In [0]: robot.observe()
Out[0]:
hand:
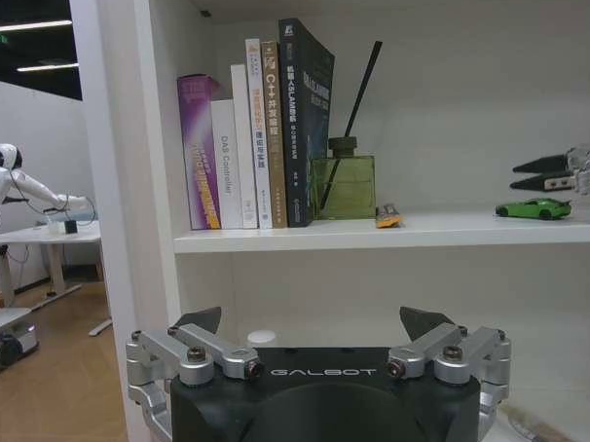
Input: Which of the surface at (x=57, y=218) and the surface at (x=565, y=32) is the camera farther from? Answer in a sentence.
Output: The surface at (x=57, y=218) is deeper.
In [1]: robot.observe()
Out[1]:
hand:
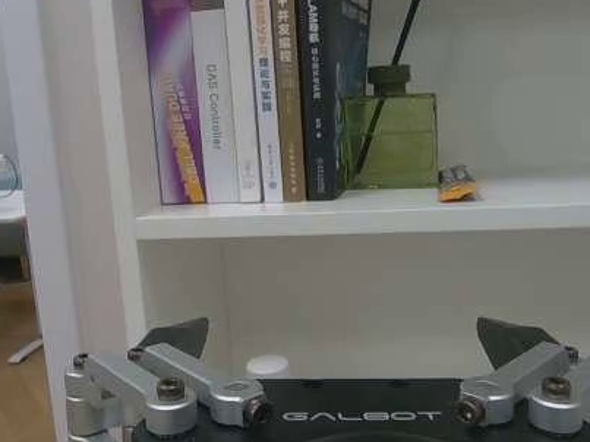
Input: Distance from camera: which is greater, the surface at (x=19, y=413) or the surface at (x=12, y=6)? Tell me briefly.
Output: The surface at (x=19, y=413).
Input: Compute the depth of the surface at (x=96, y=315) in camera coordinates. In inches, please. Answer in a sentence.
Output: The surface at (x=96, y=315) sits about 30.7 inches away.
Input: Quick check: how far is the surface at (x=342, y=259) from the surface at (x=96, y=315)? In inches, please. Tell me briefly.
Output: Roughly 13.4 inches.
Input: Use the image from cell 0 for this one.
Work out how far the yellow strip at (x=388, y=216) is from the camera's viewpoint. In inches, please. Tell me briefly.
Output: Estimated at 19.6 inches.
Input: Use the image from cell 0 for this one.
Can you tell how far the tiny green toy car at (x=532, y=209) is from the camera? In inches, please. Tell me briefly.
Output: Approximately 18.3 inches.
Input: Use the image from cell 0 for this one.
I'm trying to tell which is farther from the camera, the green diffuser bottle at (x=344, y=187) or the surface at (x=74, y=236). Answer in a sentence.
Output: That would be the surface at (x=74, y=236).
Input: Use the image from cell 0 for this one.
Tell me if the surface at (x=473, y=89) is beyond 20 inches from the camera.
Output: Yes
